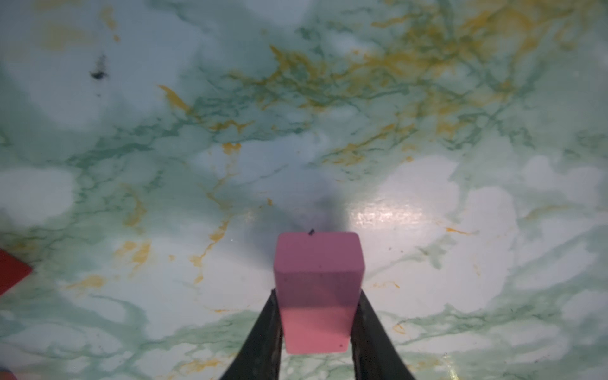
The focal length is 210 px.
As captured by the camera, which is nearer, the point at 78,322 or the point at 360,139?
the point at 360,139

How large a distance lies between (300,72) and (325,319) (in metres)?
0.082

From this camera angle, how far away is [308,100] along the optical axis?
7.2 cm

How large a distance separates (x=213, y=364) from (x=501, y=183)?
0.191 metres

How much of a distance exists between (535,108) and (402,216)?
0.196 feet

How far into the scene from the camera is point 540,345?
0.490 ft

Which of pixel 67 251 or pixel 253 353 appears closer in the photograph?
pixel 253 353

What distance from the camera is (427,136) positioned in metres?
0.080

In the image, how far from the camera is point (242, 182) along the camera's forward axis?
0.274ft

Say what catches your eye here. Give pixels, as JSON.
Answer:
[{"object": "pink block", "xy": [318, 262]}]

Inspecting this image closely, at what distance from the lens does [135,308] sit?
0.113m

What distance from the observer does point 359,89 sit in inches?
2.83

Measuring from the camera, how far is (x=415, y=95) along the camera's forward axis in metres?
0.074

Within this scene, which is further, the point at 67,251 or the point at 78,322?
the point at 78,322

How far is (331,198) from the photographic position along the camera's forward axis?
0.288 ft

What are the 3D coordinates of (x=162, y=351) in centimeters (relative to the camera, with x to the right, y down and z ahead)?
(-9.3, 9.9, 13.1)

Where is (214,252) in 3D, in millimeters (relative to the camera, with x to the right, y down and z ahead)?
(-46, 32, 98)

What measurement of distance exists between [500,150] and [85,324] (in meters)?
0.219
